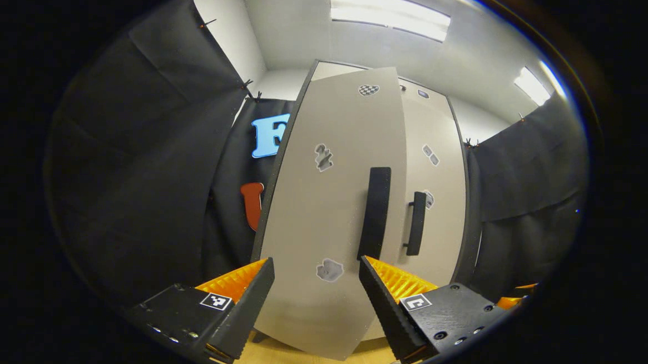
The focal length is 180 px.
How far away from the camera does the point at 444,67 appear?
1.321 metres

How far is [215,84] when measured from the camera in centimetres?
68.3

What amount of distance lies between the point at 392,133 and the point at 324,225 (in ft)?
0.762

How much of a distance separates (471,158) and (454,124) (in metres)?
0.828

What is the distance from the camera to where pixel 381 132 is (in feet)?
1.065

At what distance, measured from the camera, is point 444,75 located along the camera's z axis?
4.803 feet

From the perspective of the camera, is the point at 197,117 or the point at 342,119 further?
the point at 197,117

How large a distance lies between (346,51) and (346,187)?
6.760 feet

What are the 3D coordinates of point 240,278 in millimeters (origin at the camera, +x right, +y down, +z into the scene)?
(-58, 76, 99)

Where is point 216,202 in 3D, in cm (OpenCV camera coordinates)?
(-63.9, 13.9, 93.2)

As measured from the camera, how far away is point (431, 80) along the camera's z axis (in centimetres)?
168.0

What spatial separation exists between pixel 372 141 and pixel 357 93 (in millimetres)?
168

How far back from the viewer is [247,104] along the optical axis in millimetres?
1158

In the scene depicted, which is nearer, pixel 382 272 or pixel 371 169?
pixel 382 272

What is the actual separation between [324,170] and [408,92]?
0.448 meters

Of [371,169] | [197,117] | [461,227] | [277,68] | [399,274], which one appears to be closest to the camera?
[399,274]

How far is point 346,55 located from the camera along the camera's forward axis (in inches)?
61.56

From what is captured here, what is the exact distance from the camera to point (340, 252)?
0.285m

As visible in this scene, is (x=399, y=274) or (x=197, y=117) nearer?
(x=399, y=274)

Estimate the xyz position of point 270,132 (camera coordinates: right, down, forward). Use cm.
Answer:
(-36.5, -38.0, 114.3)

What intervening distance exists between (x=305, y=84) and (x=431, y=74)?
7.010 ft

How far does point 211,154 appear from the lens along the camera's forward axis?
859 mm

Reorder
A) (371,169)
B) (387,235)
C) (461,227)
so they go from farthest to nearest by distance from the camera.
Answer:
(461,227) → (371,169) → (387,235)
